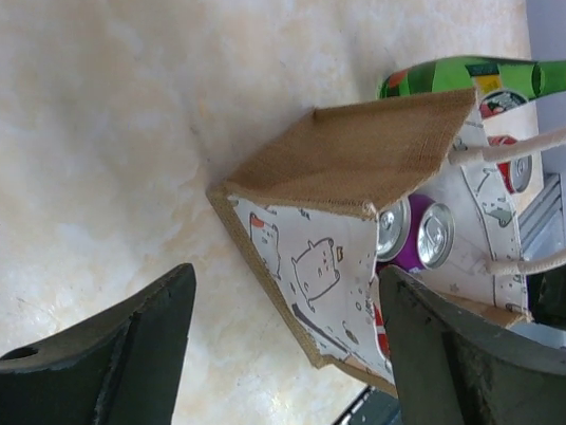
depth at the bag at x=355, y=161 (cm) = 29
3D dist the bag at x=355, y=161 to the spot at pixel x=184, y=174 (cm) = 13
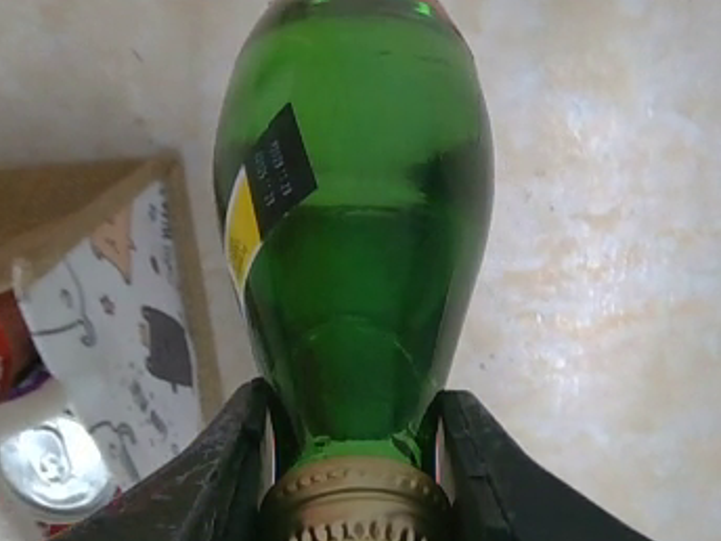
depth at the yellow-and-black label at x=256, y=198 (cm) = 16
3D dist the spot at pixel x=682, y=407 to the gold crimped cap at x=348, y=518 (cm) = 37
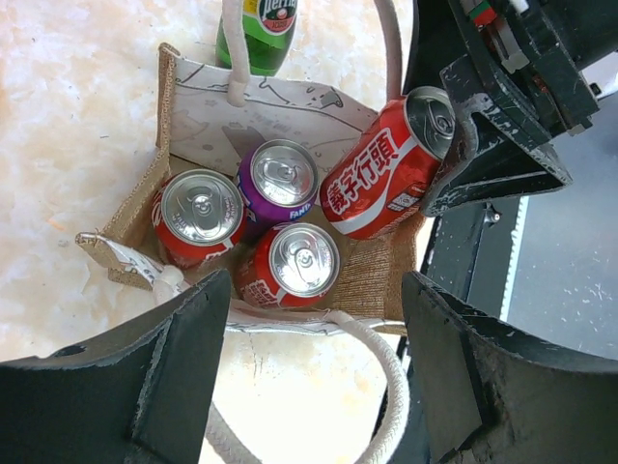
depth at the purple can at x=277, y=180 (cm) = 28
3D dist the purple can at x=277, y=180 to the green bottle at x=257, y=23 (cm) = 14
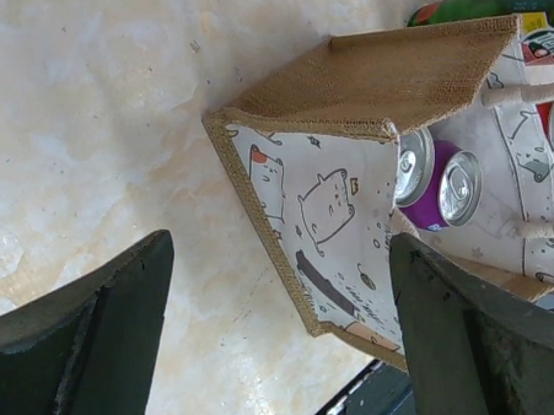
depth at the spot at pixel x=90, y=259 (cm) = 29
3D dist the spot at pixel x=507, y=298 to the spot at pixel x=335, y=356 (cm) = 38
